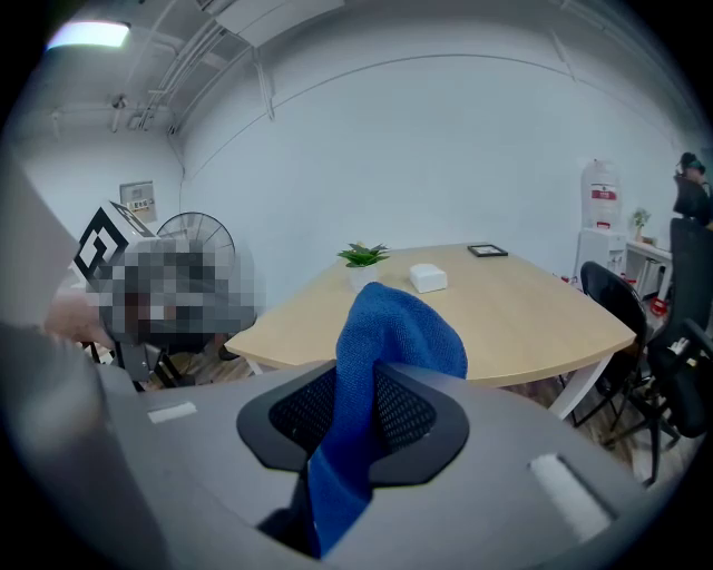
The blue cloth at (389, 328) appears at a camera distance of 10.4 cm.
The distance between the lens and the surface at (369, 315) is 10.6 cm.
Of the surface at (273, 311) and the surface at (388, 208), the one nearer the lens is the surface at (273, 311).
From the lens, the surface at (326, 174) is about 109.2 cm away.
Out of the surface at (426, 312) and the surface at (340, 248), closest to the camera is the surface at (426, 312).
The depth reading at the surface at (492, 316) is 29.9 cm.
